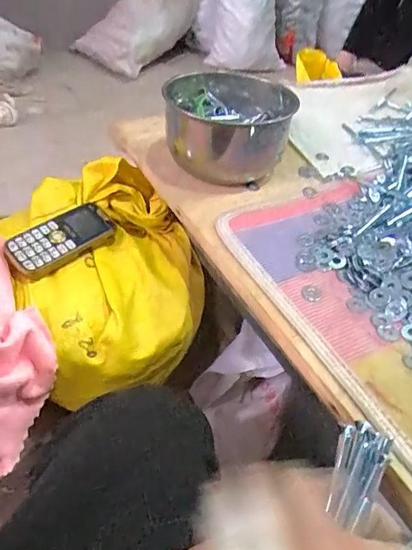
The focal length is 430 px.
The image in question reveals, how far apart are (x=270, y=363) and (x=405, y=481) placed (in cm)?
24.6

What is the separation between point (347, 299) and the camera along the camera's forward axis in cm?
42.0

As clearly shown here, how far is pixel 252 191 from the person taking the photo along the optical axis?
54.9 centimetres

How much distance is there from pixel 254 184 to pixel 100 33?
7.568 feet

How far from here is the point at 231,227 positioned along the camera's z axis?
0.485 meters

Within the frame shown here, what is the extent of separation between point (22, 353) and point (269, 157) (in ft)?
1.196

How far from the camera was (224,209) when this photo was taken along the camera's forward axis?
50.8 cm

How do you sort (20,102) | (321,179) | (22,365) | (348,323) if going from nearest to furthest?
(348,323)
(22,365)
(321,179)
(20,102)

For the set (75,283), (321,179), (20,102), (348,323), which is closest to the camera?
(348,323)

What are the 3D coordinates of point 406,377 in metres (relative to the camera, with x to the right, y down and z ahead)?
(0.166, 0.085, 0.359)

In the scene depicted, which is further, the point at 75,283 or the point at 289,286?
the point at 75,283

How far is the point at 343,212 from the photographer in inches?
20.78

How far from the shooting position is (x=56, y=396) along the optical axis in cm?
48.4

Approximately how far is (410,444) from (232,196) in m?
0.329

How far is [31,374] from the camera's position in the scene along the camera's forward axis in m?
0.449

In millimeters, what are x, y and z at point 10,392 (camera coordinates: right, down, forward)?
(-201, 121, 448)

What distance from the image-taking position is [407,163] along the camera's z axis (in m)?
0.581

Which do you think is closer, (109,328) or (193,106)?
(109,328)

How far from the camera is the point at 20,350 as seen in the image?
44.1 cm

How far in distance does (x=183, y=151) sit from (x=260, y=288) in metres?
0.273

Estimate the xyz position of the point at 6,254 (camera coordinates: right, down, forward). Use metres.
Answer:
(-0.223, -0.023, 0.485)

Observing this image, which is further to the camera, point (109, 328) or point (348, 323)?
point (109, 328)

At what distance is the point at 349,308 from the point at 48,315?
1.039ft
